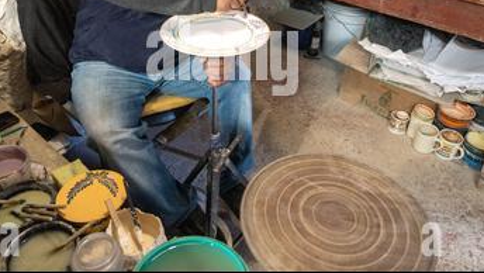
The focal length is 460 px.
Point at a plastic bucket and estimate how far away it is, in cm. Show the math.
Location: (192, 256)
Endpoints: (141, 259), (239, 256)
Size in pixels = √((239 - 141)² + (259 - 256)²) = 98 px
Real size ≈ 19.9 cm
Distance = focal length · real size / size in pixels = 460 · 19.9 / 98 = 93.4 cm
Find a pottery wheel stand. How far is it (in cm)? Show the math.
Location: (215, 170)
Endpoints: (214, 237), (217, 89)
Size in pixels = √((217 - 214)² + (237 - 89)²) = 148 px
Real size ≈ 42.6 cm
Distance = focal length · real size / size in pixels = 460 · 42.6 / 148 = 132.4 cm
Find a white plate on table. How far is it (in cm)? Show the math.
Location: (215, 34)
Endpoints: (161, 34), (269, 34)
Size in pixels = 269 - 161 = 108 px
Real size ≈ 28.3 cm
Distance = focal length · real size / size in pixels = 460 · 28.3 / 108 = 120.5 cm
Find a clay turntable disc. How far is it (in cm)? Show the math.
Location: (332, 218)
Endpoints: (242, 203), (429, 235)
Size in pixels = √((429 - 242)² + (235 - 203)²) = 190 px
Real size ≈ 39.1 cm
Distance = focal length · real size / size in pixels = 460 · 39.1 / 190 = 94.7 cm
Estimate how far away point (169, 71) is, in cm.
155.5
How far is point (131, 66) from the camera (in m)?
1.472
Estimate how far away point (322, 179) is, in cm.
103.3
